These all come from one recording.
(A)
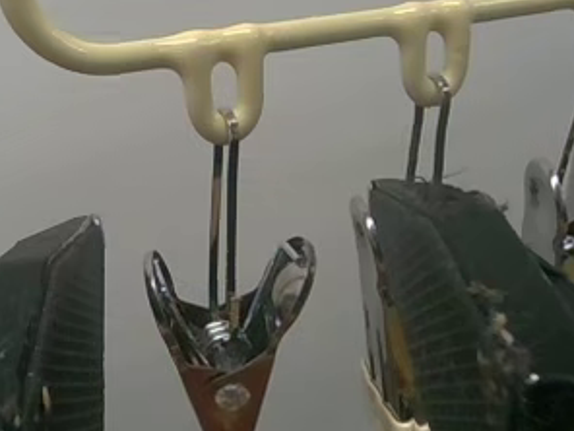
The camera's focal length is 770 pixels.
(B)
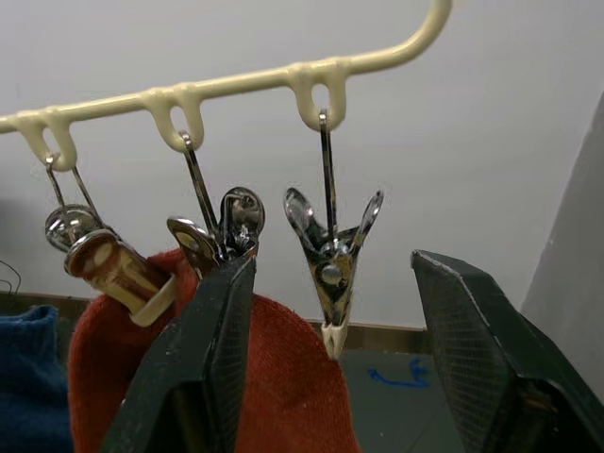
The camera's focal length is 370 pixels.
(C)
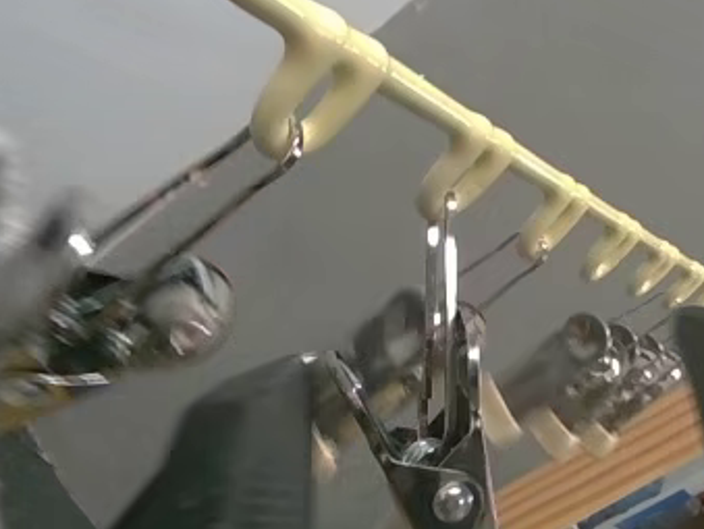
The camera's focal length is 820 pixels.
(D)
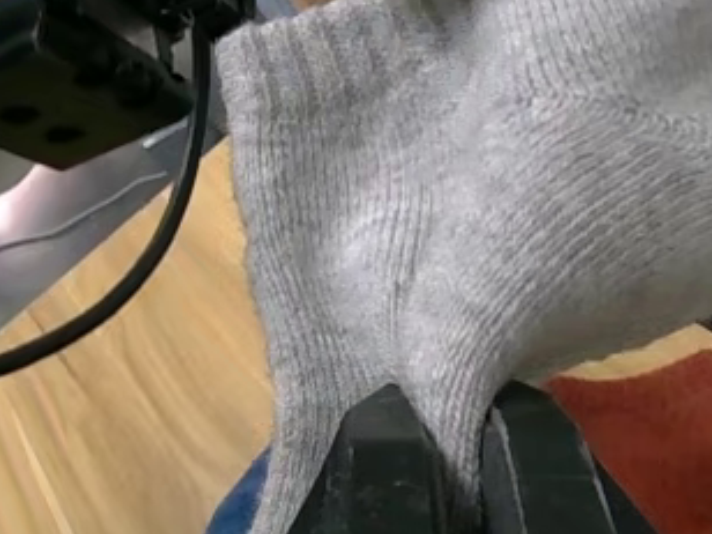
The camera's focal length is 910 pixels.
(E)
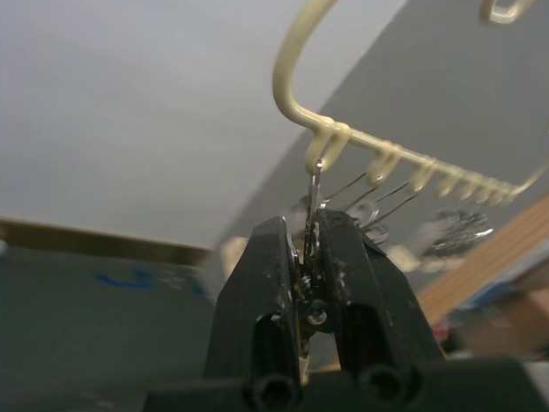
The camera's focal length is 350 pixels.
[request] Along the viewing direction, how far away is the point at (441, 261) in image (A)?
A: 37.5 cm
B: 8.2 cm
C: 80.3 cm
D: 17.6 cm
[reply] B: 8.2 cm
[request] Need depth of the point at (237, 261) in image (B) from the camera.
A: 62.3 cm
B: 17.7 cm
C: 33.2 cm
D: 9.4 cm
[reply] D: 9.4 cm
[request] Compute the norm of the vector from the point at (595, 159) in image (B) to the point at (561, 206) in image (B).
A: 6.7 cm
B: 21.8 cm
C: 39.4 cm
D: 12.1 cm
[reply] D: 12.1 cm
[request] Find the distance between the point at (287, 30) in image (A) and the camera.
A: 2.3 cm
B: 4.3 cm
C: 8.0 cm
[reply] C: 8.0 cm
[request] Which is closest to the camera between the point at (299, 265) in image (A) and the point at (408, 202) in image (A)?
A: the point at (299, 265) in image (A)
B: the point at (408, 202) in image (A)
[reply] B: the point at (408, 202) in image (A)
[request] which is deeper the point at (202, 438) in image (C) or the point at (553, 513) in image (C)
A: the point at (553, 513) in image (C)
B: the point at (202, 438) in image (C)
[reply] A: the point at (553, 513) in image (C)
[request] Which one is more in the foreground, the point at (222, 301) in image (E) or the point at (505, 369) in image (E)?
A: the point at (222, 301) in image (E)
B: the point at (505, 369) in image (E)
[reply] B: the point at (505, 369) in image (E)
